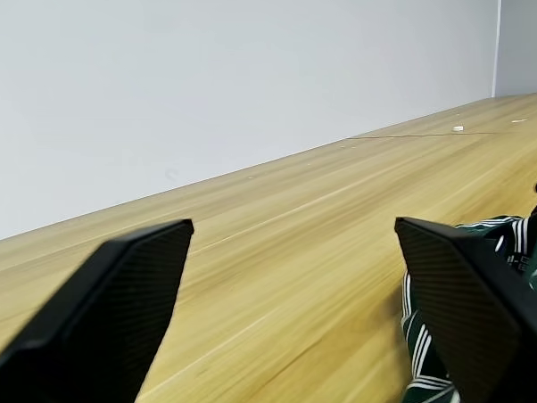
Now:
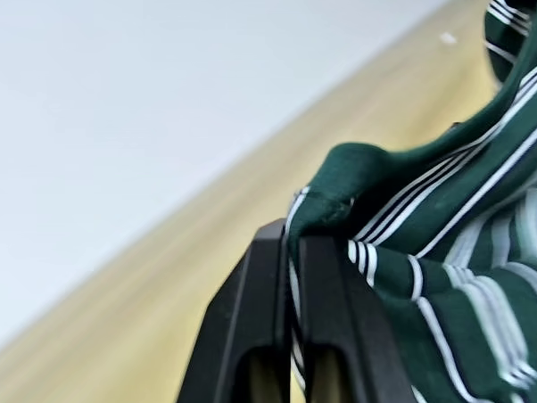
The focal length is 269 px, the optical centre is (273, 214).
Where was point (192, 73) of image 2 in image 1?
[242, 98]
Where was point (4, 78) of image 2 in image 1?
[96, 52]
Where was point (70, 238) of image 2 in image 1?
[92, 193]
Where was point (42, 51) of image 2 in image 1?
[134, 43]
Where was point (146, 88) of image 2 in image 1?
[202, 97]
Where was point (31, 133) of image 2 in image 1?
[99, 99]
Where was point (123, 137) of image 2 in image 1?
[169, 128]
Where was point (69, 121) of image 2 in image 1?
[132, 101]
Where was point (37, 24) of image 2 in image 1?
[137, 22]
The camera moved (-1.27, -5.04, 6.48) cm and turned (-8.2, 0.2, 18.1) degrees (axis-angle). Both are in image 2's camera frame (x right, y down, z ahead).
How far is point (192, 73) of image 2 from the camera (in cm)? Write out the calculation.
In image 1: (242, 98)
Lens distortion: small
Corrected for the turn = (242, 98) rotated by (8.2, -0.2, -18.1) degrees = (195, 67)
Disparity in y = 67 − 73 = -6 px, too small to triangulate
Depth by eye ≈ 61.6 cm
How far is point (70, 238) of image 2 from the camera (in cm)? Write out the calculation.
In image 1: (92, 193)
Lens distortion: small
Corrected for the turn = (92, 193) rotated by (8.2, -0.2, -18.1) degrees = (86, 213)
Disparity in y = 213 − 238 = -25 px
Pixels from centre = 213 − 214 = -1 px
Depth = (focal length × move down − pixels from centre × move ahead) / disparity = (269 × (-5.04) − (-1) × 6.48) / (-25) = (-1355.76 − (-6.48)) / (-25) = -1349.28 / (-25) = 54.0 cm
